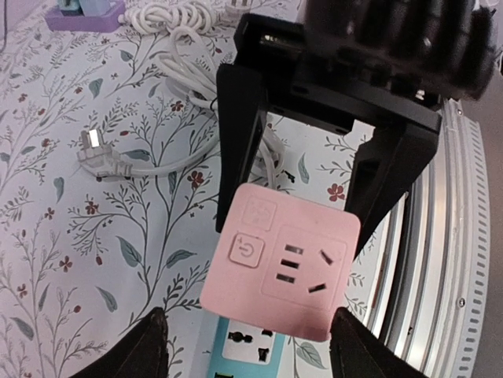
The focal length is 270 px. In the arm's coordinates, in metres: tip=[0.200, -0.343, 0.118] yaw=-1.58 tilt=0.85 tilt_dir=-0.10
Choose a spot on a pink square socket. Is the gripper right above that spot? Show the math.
Pink square socket: at (278, 275)
Where the gripper would land: (247, 322)
Gap right in the picture ~ 0.013 m
Gap up in the picture ~ 0.019 m
Picture right, in the arm's axes = (cos(yaw), sin(yaw)) = (cos(-1.58), sin(-1.58)) = (-0.009, -1.000)
Picture up, in the arm's axes = (-sin(yaw), cos(yaw)) = (1.000, -0.009)
Move = gap right * picture right + gap up * picture up = 0.013 * (-0.009, -1.000) + 0.019 * (1.000, -0.009) = (0.019, -0.013) m
New position = tip + move = (0.200, -0.343) + (0.019, -0.013) = (0.219, -0.356) m
Distance to move = sqrt(0.019**2 + (-0.013)**2) = 0.023 m
Lined up (within 0.02 m)? 0.023 >= 0.02, so no
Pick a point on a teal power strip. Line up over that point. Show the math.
Teal power strip: at (247, 350)
Where the gripper would land: (247, 322)
Gap right in the picture ~ 0.007 m
Gap up in the picture ~ -0.029 m
Picture right, in the arm's axes = (cos(yaw), sin(yaw)) = (cos(-1.58), sin(-1.58)) = (-0.009, -1.000)
Picture up, in the arm's axes = (-sin(yaw), cos(yaw)) = (1.000, -0.009)
Move = gap right * picture right + gap up * picture up = 0.007 * (-0.009, -1.000) + (-0.029) * (1.000, -0.009) = (-0.029, -0.007) m
New position = tip + move = (0.200, -0.343) + (-0.029, -0.007) = (0.171, -0.350) m
Distance to move = sqrt((-0.029)**2 + (-0.007)**2) = 0.030 m
Already lined up (within 0.02 m)? 0.030 >= 0.02, so no
